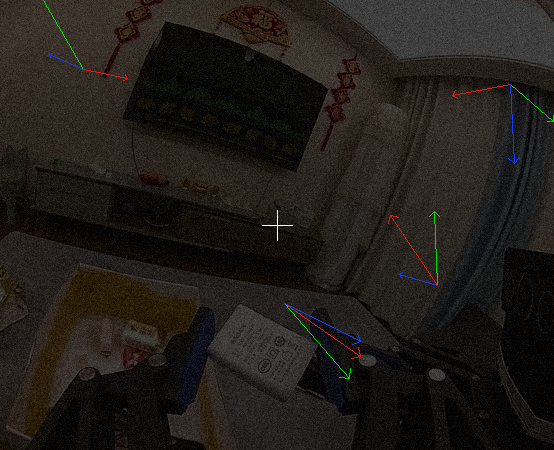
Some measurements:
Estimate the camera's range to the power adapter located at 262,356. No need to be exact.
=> Approximately 0.1m.
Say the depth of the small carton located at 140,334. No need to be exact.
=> Approximately 0.3m.
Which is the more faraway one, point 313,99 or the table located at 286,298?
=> Point 313,99.
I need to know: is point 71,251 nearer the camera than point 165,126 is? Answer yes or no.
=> Yes.
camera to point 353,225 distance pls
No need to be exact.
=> Approximately 2.0m.
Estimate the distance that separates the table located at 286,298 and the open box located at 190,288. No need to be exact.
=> Approximately 0.4m.
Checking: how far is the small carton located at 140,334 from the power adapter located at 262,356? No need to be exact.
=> Approximately 0.3m.
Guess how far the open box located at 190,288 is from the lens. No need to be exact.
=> Approximately 0.4m.
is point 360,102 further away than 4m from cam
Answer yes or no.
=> No.
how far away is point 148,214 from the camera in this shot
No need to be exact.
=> Approximately 1.6m.
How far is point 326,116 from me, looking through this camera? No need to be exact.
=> Approximately 2.1m.
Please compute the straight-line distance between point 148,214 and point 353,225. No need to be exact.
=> Approximately 1.6m.
